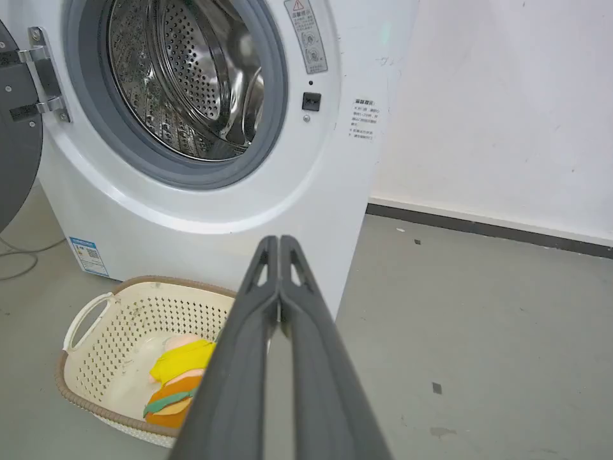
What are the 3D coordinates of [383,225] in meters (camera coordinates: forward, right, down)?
(1.036, 0.242, -0.013)

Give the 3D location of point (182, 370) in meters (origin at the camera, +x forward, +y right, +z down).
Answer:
(0.502, -0.208, 0.236)

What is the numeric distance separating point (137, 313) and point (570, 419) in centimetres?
83.9

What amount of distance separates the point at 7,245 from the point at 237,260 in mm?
747

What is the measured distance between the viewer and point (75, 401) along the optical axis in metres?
0.376

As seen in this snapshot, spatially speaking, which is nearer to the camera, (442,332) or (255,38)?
(255,38)

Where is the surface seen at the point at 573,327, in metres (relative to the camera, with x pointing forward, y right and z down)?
(0.786, 0.632, 0.231)

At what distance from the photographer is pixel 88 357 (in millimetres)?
469

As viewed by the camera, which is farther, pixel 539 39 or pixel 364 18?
pixel 539 39

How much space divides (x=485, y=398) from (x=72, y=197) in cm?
87.9

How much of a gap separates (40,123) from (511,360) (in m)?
0.986

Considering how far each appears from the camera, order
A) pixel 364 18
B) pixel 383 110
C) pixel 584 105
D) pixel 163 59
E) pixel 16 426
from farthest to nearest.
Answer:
pixel 584 105, pixel 163 59, pixel 16 426, pixel 383 110, pixel 364 18

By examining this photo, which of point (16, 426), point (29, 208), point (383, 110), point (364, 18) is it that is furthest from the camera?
point (29, 208)

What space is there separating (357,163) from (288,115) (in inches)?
4.41

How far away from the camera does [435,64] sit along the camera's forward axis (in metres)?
0.783

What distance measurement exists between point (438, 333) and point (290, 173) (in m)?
0.519

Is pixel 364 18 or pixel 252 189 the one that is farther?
pixel 252 189

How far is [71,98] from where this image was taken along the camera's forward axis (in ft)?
1.477

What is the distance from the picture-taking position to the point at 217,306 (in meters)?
0.572

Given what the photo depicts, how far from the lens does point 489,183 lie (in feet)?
3.070

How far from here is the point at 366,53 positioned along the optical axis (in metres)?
0.344

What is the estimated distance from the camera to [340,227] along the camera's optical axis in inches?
19.12

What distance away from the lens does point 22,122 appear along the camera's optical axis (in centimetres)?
40.9
